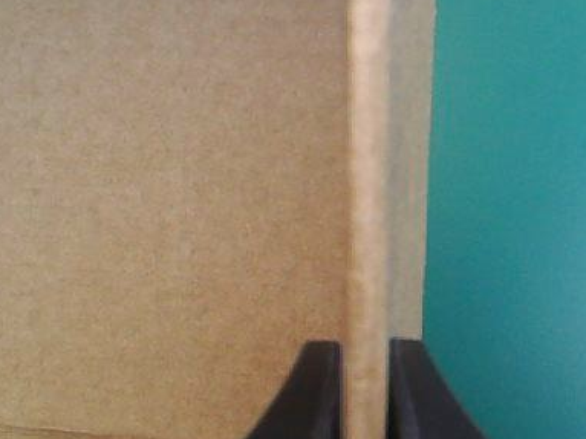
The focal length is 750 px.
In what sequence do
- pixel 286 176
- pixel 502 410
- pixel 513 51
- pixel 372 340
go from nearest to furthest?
pixel 372 340 → pixel 286 176 → pixel 502 410 → pixel 513 51

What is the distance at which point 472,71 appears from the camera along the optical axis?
0.502 meters

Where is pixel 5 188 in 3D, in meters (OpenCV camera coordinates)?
(-0.075, -0.008, 0.207)

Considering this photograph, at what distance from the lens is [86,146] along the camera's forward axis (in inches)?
7.82

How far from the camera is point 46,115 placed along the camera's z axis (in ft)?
0.656

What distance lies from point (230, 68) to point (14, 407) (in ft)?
0.365

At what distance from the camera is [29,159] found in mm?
203

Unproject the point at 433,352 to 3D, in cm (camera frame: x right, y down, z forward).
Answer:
(8.0, 7.6, 43.0)

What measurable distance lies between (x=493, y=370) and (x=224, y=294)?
25.8cm

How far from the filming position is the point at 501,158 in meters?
0.465

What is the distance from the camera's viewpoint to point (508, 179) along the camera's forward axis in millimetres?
456

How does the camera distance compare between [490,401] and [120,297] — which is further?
[490,401]

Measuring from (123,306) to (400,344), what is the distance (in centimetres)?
10.8

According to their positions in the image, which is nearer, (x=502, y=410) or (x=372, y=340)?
(x=372, y=340)

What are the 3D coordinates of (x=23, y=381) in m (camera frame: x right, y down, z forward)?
(-0.072, 0.044, 0.215)

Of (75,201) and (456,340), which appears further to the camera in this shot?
(456,340)

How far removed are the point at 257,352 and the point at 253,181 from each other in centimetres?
4.4

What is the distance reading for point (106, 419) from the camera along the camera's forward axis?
209 millimetres

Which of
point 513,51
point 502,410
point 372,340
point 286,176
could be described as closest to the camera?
point 372,340

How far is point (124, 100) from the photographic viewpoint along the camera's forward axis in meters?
0.194

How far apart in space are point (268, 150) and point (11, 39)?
0.073 m

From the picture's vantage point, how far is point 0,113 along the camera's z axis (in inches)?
8.02
